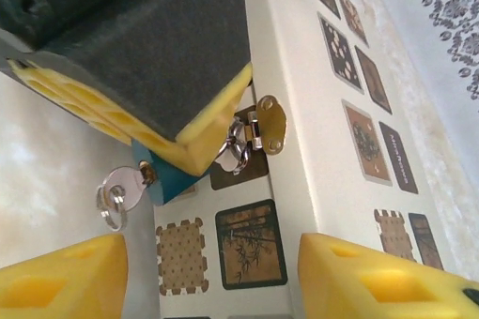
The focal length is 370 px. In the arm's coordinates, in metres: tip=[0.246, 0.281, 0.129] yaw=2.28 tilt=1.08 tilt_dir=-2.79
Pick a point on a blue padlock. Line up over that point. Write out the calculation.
Blue padlock: pixel (172, 181)
Spot straight below the gripper: (77, 287)
Offset right in the picture ≈ -0.001 m
Offset up in the picture ≈ 0.025 m
Picture right, in the arm's axes = (cos(yaw), sin(yaw)) = (cos(2.28), sin(2.28)) = (-0.651, 0.759)
Picture up, in the arm's axes = (-sin(yaw), cos(yaw)) = (-0.759, -0.651)
Move = offset right × picture right + offset up × picture up = -0.001 × (-0.651, 0.759) + 0.025 × (-0.759, -0.651) = (-0.018, -0.017) m
New position = tip + move = (0.246, 0.281) + (-0.018, -0.017) = (0.228, 0.264) m
Length of the move = √((-0.018)² + (-0.017)²) = 0.025 m
Lined up already (within 0.02 m)? 0.025 ≥ 0.02, so no
